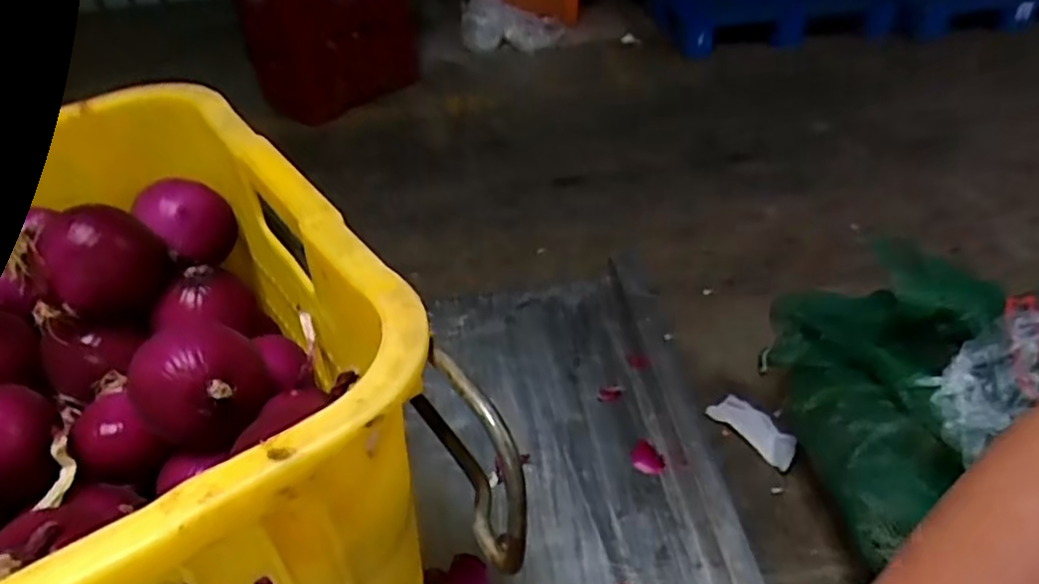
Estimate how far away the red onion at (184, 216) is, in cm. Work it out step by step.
Opposite edges: (133, 215), (235, 215)
True size ≈ 8.4 cm
Size in pixels = 235 − 133 = 102 px
Focal length ≈ 690 px
Distance = focal length × true size / size in pixels = 690 × 8.4 / 102 = 56.8 cm
